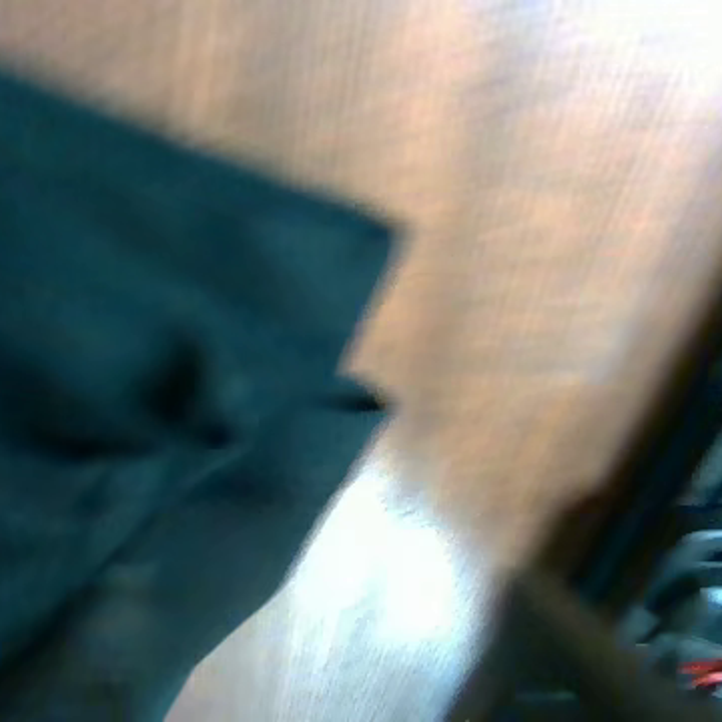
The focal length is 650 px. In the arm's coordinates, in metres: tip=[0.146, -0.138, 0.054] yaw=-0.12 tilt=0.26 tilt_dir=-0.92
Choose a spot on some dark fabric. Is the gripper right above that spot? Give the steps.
Dark fabric: pixel (67, 422)
Going straight down, the gripper lands at: (266, 349)
Offset right in the picture ≈ -0.047 m
Offset up in the picture ≈ -0.015 m
Picture right, in the arm's axes = (cos(yaw), sin(yaw)) = (cos(-0.12), sin(-0.12)) = (0.993, -0.120)
Picture up, in the arm's axes = (-sin(yaw), cos(yaw)) = (0.120, 0.993)
Move = offset right × picture right + offset up × picture up = -0.047 × (0.993, -0.120) + (-0.015) × (0.120, 0.993) = (-0.048, -0.009) m
Target = tip + move = (0.146, -0.138) + (-0.048, -0.009) = (0.098, -0.147) m
Distance to move = √((-0.048)² + (-0.009)²) = 0.049 m
Lined up (within 0.02 m)? 0.049 ≥ 0.02, so no
